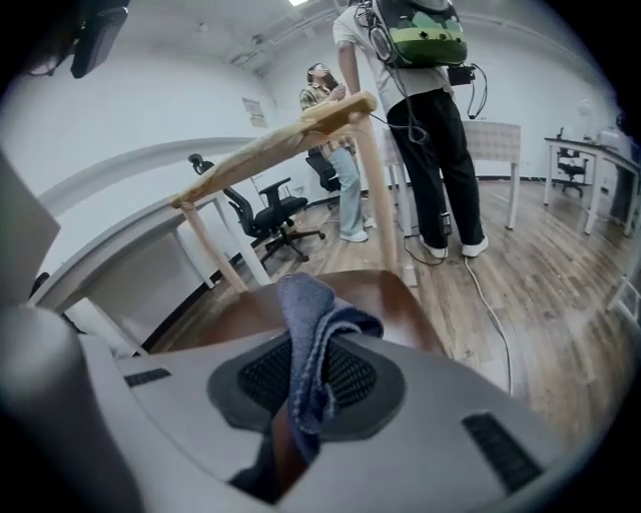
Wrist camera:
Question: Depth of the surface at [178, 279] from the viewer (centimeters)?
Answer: approx. 110.6 cm

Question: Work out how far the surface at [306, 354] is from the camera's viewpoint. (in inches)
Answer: approx. 3.2 in

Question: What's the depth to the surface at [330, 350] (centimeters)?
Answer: approx. 8.5 cm

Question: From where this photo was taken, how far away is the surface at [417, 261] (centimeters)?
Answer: approx. 79.4 cm

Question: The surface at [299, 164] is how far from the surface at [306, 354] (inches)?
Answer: approx. 125.3 in

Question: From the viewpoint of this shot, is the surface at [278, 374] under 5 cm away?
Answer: no

